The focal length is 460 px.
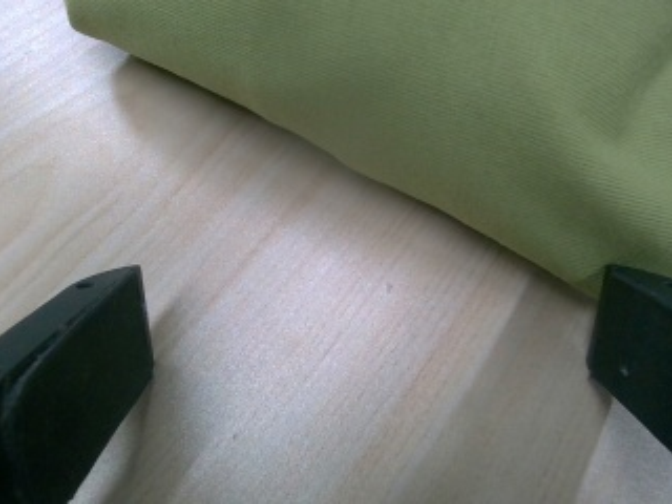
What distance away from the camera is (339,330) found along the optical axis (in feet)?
0.331

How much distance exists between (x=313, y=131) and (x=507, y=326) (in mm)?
61

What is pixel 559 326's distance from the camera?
103mm

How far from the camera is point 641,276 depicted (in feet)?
0.259

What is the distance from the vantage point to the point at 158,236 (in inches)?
4.33

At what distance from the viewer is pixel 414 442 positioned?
9.1cm

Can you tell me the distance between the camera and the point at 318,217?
0.373 feet

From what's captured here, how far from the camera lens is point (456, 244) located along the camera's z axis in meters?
0.111

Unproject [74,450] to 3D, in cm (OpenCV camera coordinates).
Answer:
(-3.7, 2.8, 6.3)

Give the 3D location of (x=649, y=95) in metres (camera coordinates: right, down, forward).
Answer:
(0.056, -0.028, 0.083)

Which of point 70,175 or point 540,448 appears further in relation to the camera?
point 70,175

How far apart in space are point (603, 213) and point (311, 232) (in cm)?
6.1

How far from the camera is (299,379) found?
0.096m

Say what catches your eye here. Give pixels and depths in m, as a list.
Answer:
- fabric (465, 116): 0.083 m

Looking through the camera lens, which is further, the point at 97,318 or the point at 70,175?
the point at 70,175

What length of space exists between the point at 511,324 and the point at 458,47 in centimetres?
6.0

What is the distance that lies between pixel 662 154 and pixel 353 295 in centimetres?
6.4
